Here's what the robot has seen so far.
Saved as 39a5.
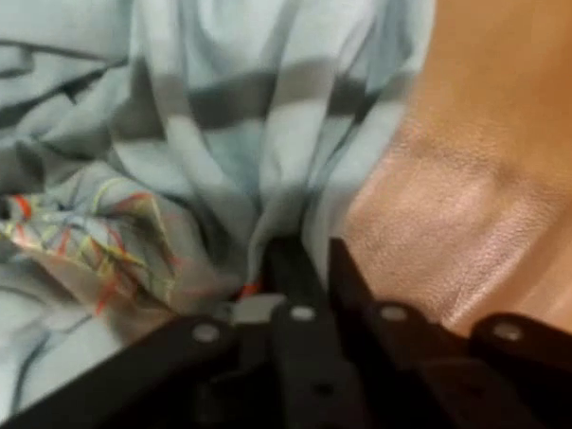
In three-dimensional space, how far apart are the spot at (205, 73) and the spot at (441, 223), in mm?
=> Approximately 138 mm.
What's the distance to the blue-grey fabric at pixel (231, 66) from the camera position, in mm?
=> 169 mm from the camera.
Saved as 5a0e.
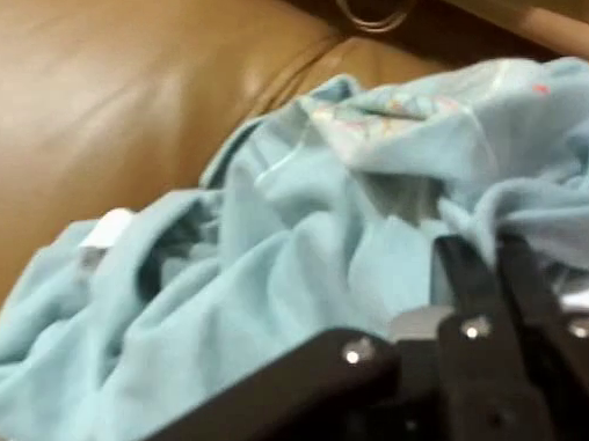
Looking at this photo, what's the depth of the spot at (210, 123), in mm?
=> Roughly 415 mm from the viewpoint.
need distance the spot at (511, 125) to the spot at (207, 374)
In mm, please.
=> Somewhere around 83 mm.
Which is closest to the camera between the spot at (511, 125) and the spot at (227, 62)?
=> The spot at (511, 125), by the look of it.
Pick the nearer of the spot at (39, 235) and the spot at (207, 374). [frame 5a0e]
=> That would be the spot at (207, 374).
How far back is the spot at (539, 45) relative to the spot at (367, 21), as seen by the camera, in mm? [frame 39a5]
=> Depth difference is 106 mm.
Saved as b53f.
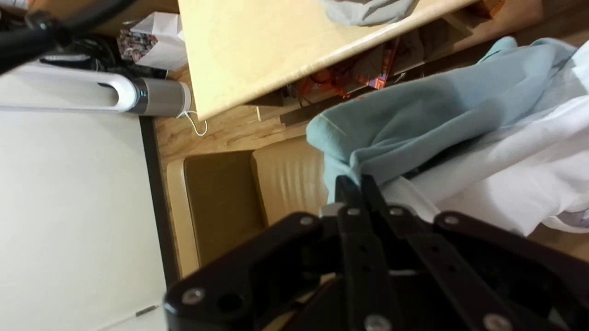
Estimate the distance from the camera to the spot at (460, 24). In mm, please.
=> About 868 mm.
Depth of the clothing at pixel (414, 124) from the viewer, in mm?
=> About 176 mm from the camera.
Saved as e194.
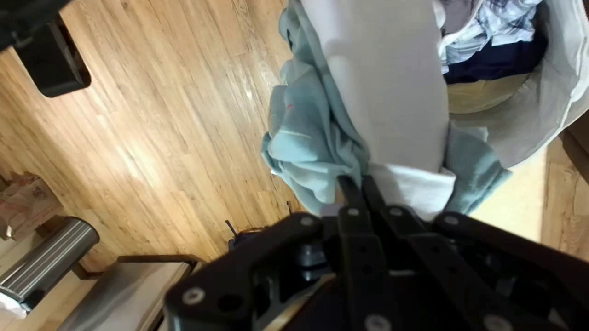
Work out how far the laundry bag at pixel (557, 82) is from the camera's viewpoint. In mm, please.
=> Looks like 554 mm.
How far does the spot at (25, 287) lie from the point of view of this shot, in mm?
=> Approximately 2116 mm.
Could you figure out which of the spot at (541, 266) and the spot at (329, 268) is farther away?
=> The spot at (329, 268) is further.
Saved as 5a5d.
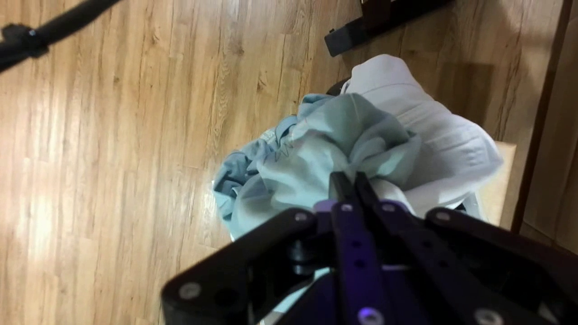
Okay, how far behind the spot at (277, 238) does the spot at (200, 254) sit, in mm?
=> 1336 mm, approximately.
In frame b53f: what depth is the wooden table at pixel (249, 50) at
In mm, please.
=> Roughly 1063 mm.
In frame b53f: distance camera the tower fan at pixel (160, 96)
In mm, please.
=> 2058 mm, roughly.
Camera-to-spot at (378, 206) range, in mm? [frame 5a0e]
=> 183 mm or so.
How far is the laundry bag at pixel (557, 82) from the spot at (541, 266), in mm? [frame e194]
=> About 604 mm, straight-line.
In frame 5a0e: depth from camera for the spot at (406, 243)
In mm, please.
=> Close to 178 mm.
